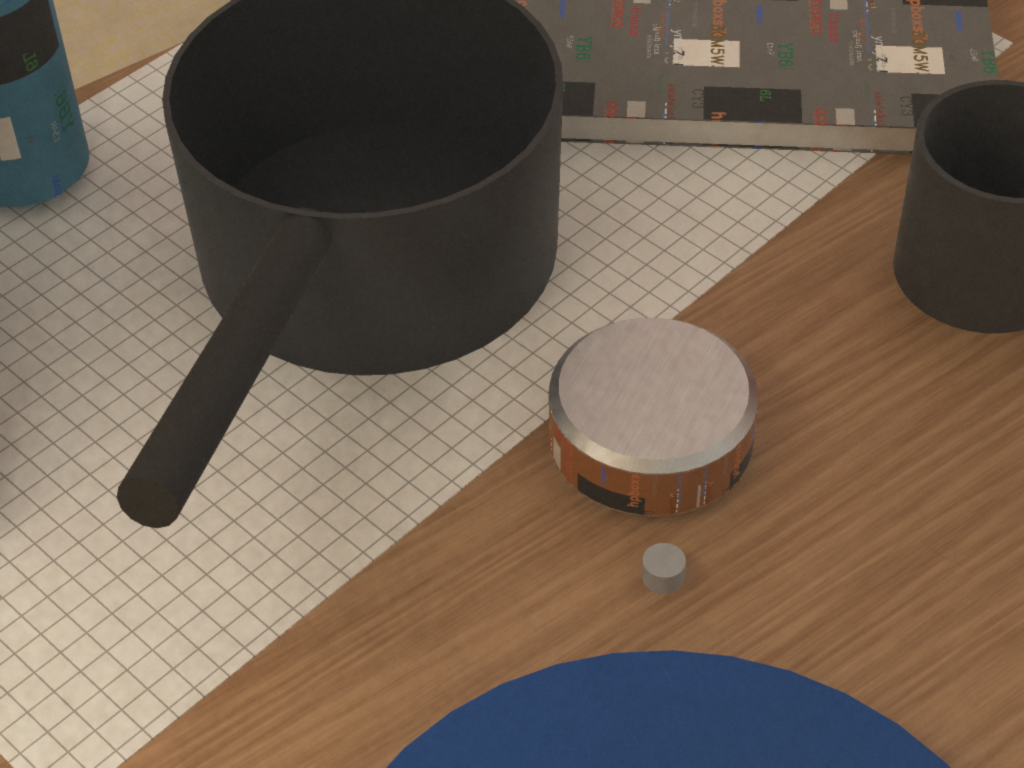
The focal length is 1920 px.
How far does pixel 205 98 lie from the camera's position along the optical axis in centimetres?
86.3

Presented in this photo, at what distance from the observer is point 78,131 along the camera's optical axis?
90.2 centimetres

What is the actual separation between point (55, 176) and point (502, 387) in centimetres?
24.1

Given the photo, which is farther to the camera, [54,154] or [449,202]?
[54,154]

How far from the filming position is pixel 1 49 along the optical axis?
2.743 ft

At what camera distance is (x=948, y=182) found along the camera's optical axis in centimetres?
79.6

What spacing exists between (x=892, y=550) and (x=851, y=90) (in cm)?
26.4

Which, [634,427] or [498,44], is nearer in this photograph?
[634,427]

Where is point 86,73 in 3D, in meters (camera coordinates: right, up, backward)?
(-0.529, 0.386, -2.393)

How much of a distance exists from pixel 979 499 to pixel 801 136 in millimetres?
222

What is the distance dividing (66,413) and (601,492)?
0.234 m

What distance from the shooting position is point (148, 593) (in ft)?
2.484

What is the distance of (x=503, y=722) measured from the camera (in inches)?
27.40

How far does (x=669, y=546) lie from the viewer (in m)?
0.755

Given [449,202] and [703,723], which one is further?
[449,202]

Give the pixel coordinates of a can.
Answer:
(652,416)

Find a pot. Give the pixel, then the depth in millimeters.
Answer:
(352, 148), 926 millimeters

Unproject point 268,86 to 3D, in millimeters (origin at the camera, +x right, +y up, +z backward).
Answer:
(-114, 139, -898)

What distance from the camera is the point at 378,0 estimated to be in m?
0.885
